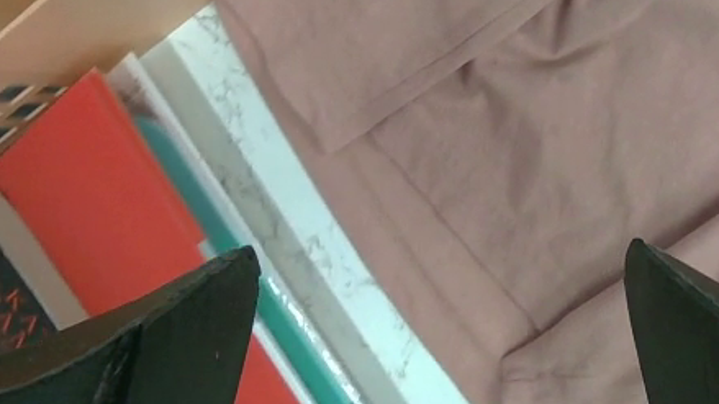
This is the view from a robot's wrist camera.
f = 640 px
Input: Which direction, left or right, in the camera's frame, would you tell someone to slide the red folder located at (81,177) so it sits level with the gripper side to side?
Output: Right
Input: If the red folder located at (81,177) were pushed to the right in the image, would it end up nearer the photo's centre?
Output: Yes
